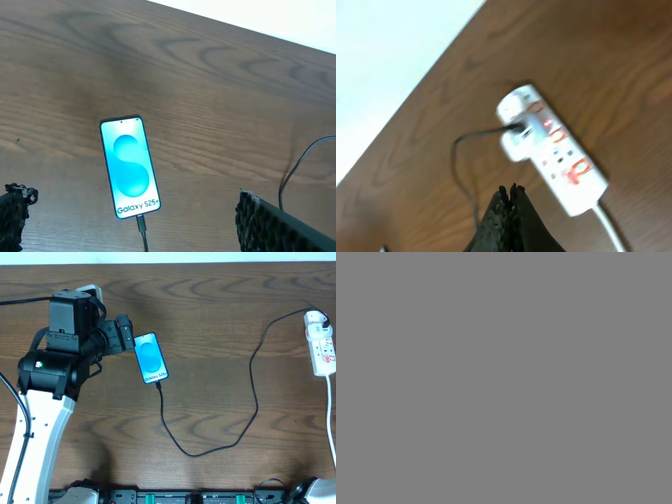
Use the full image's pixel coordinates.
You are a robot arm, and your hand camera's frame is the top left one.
<question>What translation of the gripper, in its own frame, lands the fingertips on the charger at [139, 227]? (Unit: mm) Roughly is fine. Don't use digits.</question>
<answer>Seven millimetres to the right / two hundred thirty millimetres down / one hundred eighty millimetres forward</answer>
<question>How far off are the gripper fingertips from the phone at [130, 168]? (Unit: mm) Roughly is fine. Don't use digits.</question>
<answer>Two hundred eighty-one millimetres</answer>
